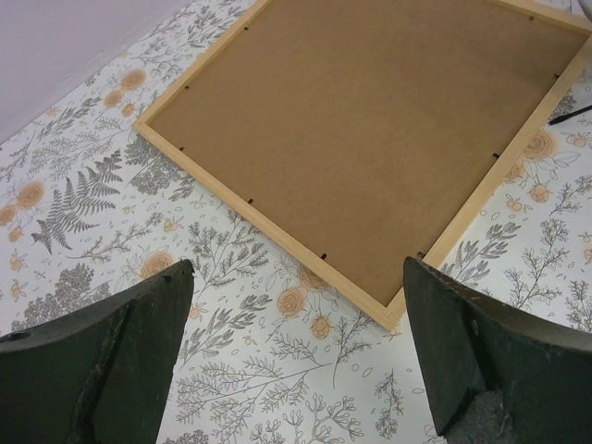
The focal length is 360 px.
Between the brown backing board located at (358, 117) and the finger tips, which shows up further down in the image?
The finger tips.

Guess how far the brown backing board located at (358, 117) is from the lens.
Around 0.419 m.

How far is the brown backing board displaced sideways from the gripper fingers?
0.069 m right.

